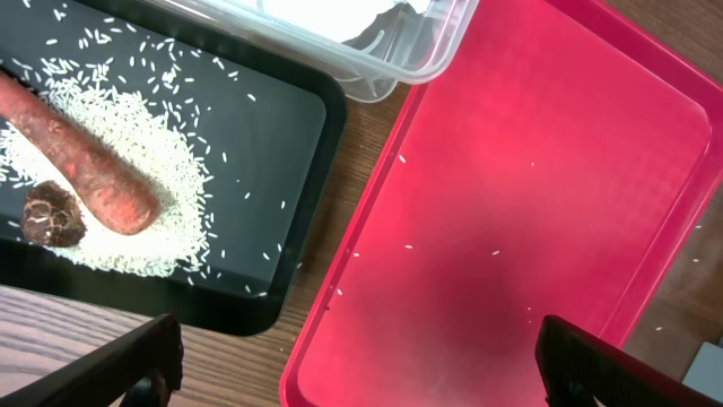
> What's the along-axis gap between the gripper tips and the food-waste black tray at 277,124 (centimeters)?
Approximately 19.2 cm.
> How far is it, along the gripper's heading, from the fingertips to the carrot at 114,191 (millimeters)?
Looks like 130 mm.
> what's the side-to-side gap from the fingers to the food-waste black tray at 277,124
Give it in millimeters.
61 mm to the left, approximately.
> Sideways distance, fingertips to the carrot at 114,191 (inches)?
5.9 in to the left.
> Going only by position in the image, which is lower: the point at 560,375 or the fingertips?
The point at 560,375 is lower in the image.
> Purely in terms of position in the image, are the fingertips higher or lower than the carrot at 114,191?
In the image, the fingertips appear lower than the carrot at 114,191.
